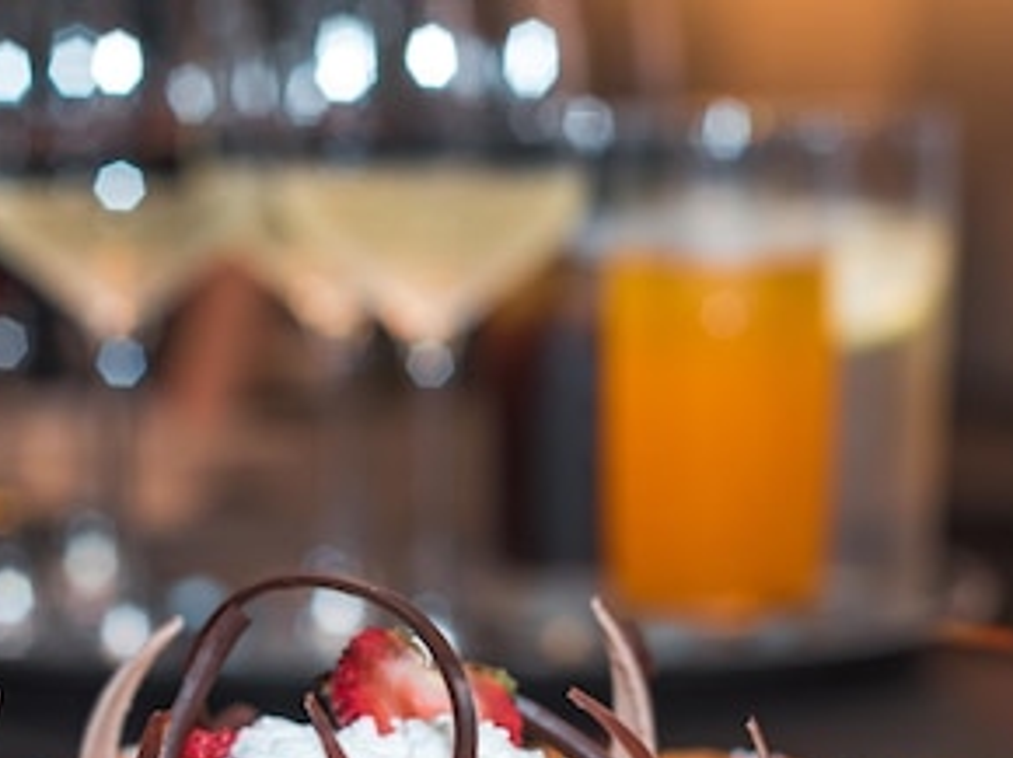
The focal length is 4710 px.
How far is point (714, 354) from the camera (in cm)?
141.1
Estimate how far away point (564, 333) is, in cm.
153.7
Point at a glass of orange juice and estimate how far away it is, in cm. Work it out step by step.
Location: (717, 361)
Edges: (717, 103), (717, 620)
Apparent size = 620 - 103 = 517 px
Physical size ≈ 15.6 cm
Distance = focal length · physical size / apparent size = 4710 · 15.6 / 517 = 142.1 cm
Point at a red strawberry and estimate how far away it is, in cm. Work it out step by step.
Location: (410, 686)
Edges: (333, 668), (515, 703)
Apparent size = √((515 - 333)² + (703 - 668)²) = 185 px
Physical size ≈ 2.9 cm
Distance = focal length · physical size / apparent size = 4710 · 2.9 / 185 = 73.8 cm
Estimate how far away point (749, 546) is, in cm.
141.8
